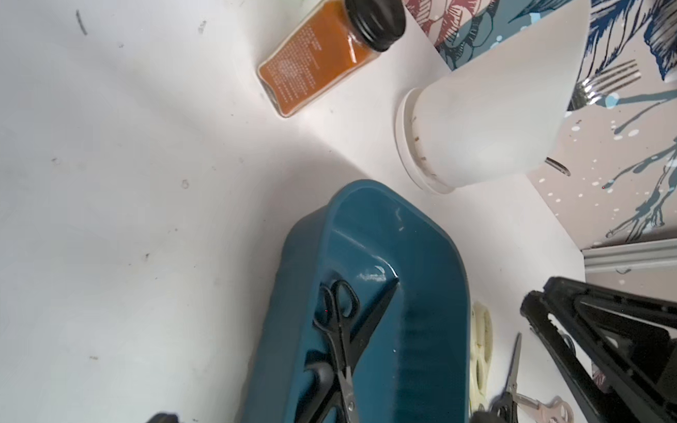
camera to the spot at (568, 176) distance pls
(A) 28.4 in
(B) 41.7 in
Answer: A
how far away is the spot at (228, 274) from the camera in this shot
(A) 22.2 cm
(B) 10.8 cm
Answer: A
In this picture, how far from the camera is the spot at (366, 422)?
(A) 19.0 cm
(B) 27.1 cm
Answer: B
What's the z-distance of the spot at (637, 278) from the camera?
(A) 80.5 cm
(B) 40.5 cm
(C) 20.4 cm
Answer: A
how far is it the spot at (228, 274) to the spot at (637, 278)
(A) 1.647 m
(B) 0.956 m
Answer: B
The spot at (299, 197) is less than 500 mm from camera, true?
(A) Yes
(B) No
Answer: A
